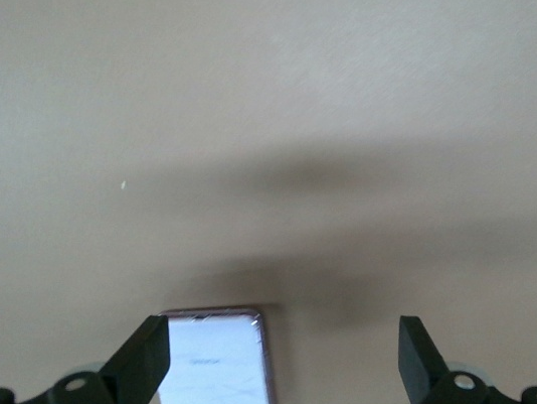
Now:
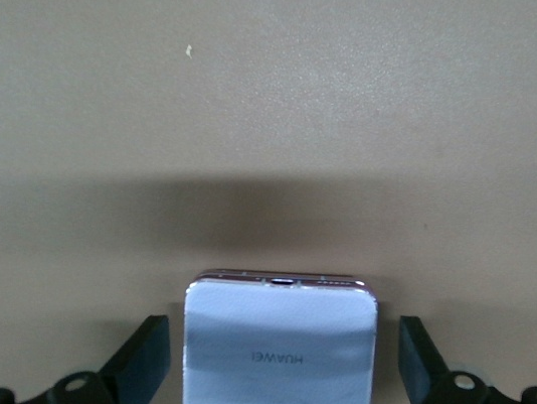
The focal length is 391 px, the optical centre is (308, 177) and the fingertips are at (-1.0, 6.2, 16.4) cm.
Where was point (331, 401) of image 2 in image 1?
[240, 384]
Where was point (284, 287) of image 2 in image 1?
[200, 320]
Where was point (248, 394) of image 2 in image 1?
[192, 384]
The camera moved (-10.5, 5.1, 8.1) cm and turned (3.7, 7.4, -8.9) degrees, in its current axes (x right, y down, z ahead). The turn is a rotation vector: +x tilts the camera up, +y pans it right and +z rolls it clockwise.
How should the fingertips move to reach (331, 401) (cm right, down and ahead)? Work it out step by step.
In image 1: (240, 384)
Lens distortion: small
Without the rotation = (240, 384) rotated by (-3.7, -7.4, 8.9) degrees = (147, 408)
Parallax in x = 147 - 331 = -184 px
Pixels from centre = 147 - 308 = -161 px
Depth = (focal length * move right - pixels from centre * move ahead) / parallax = (391 * (-10.5) - (-161) * 8.1) / (-184) = (-4105.5 - (-1304.1)) / (-184) = -2801.4 / (-184) = 15.2 cm
Right of the camera = (x - centre x) * depth / focal length = (331 - 308) * 15.2 / 391 = 0.9 cm
Down from the camera = (y - centre y) * depth / focal length = (401 - 177) * 15.2 / 391 = 8.7 cm
From the fingertips = (right, down, depth) - fingertips = (0.9, 8.7, 15.2) - (-1.0, 6.2, 16.4) = (1.9, 2.5, -1.2) cm
If I closed now, would that point be between the fingertips? no
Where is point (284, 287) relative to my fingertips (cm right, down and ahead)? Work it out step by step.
In image 1: (200, 320)
Lens distortion: small
Without the rotation = (200, 320) rotated by (-3.7, -7.4, 8.9) degrees = (115, 333)
Parallax in x = 115 - 284 = -169 px
Pixels from centre = 115 - 308 = -193 px
Depth = (focal length * move right - pixels from centre * move ahead) / parallax = (391 * (-10.5) - (-193) * 8.1) / (-169) = (-4105.5 - (-1563.3)) / (-169) = -2542.2 / (-169) = 15.0 cm
Right of the camera = (x - centre x) * depth / focal length = (284 - 308) * 15.0 / 391 = -0.9 cm
Down from the camera = (y - centre y) * depth / focal length = (287 - 177) * 15.0 / 391 = 4.2 cm
From the fingertips = (right, down, depth) - fingertips = (-0.9, 4.2, 15.0) - (-1.0, 6.2, 16.4) = (0.1, -2.0, -1.4) cm
If I closed now, would that point be between the fingertips? no
